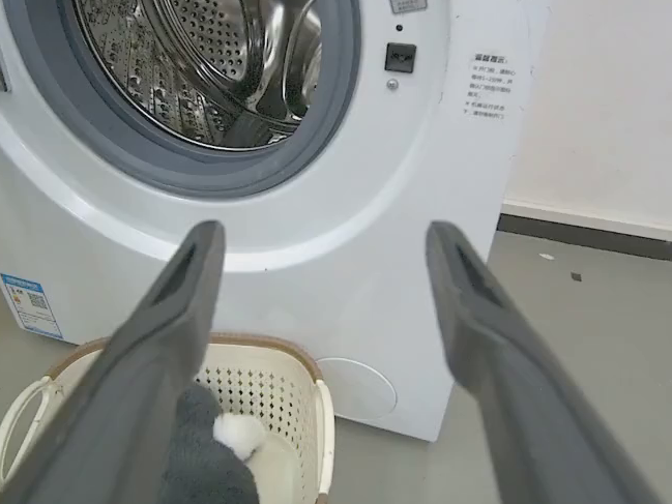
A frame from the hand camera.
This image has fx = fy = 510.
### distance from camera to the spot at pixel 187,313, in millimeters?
I'd say 85 mm.

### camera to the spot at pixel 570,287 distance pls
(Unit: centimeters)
92.3 cm or so.

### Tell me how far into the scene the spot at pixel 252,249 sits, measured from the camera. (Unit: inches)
Depth: 21.4 in.

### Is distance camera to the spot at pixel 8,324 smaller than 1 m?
Yep

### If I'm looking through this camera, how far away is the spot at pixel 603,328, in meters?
Close to 0.846 m.

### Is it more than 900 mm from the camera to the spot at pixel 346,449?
Nope

